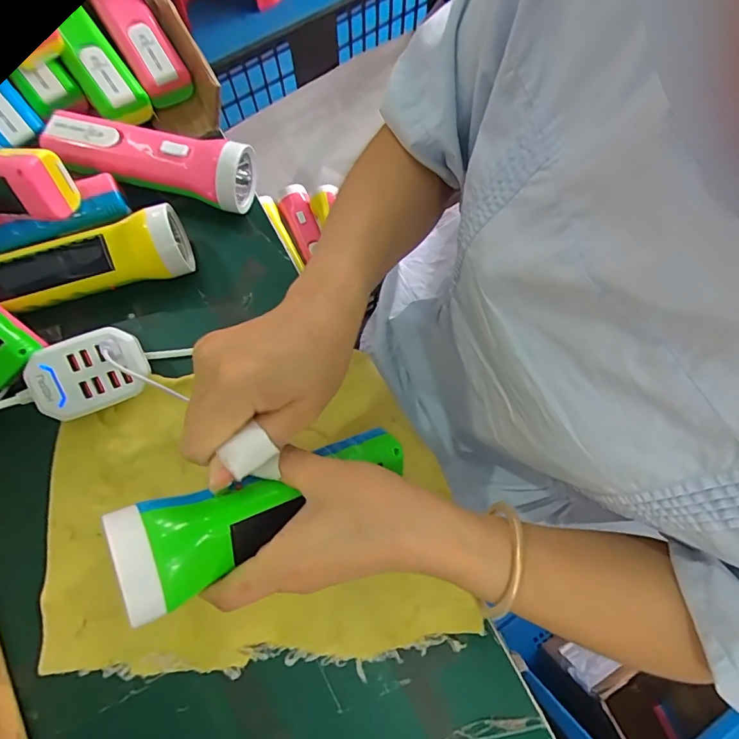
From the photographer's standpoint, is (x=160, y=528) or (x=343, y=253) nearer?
(x=160, y=528)

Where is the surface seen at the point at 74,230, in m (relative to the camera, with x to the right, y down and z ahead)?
(-0.229, -0.108, 0.364)

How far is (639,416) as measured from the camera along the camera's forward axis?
0.224 meters

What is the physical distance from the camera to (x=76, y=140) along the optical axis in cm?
37.5

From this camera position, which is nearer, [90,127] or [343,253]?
[343,253]

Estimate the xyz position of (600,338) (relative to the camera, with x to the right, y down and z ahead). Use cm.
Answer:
(10.8, -1.5, 22.0)

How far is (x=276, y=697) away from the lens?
0.306 m

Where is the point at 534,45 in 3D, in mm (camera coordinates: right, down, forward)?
(77, -152, 221)

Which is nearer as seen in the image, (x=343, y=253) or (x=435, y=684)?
(x=343, y=253)

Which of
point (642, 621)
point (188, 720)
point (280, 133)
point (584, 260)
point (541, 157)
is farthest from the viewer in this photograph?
point (280, 133)

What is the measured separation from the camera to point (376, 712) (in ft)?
1.012

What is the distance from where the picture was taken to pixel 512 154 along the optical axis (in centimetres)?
24.6

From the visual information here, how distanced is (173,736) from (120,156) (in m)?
0.416

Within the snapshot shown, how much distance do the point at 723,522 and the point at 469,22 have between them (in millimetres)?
289

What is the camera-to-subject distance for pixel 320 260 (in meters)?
0.285

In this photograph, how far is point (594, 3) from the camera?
19.2 centimetres

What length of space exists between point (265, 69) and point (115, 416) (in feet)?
2.274

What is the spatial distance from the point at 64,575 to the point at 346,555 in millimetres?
222

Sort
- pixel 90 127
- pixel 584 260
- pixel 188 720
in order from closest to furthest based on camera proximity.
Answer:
pixel 584 260, pixel 188 720, pixel 90 127

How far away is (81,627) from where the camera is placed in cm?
31.1

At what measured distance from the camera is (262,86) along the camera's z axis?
32.15 inches

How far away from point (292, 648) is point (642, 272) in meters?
0.304

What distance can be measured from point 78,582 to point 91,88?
39.1 centimetres
